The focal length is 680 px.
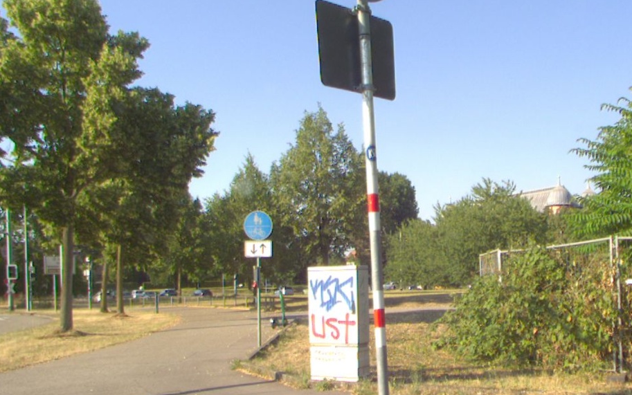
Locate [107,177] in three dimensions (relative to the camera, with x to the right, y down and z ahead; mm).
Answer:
(-6634, -547, 23205)

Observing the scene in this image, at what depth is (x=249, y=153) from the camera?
44.1m

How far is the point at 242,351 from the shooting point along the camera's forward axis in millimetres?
13818

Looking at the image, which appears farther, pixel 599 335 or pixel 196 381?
pixel 196 381

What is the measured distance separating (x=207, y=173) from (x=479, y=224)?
138 ft

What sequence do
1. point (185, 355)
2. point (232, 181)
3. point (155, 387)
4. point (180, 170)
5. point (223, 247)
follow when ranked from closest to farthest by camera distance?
point (155, 387) → point (185, 355) → point (180, 170) → point (223, 247) → point (232, 181)

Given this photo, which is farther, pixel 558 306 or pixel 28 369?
pixel 28 369

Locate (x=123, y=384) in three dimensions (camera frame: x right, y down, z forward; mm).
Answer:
(-2825, 2671, 10179)

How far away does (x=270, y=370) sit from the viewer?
32.4 ft

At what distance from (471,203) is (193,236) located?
104 ft

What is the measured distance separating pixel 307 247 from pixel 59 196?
1295 centimetres

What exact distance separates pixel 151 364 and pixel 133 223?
17.0m

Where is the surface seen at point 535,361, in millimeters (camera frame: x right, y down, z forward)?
(3646, 2588, 10743)

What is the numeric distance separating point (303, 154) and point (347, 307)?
73.8 ft

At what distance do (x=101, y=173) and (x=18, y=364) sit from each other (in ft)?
26.9

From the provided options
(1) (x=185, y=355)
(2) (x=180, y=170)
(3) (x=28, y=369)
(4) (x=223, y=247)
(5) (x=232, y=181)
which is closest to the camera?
(3) (x=28, y=369)

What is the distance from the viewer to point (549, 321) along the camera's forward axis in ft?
30.5

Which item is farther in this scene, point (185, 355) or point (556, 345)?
point (185, 355)

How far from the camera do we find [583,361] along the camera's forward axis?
9.76m

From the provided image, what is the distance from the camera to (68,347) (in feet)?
55.1

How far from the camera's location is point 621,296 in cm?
872

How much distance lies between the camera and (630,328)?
8753 mm

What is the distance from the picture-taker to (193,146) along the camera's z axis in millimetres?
18911
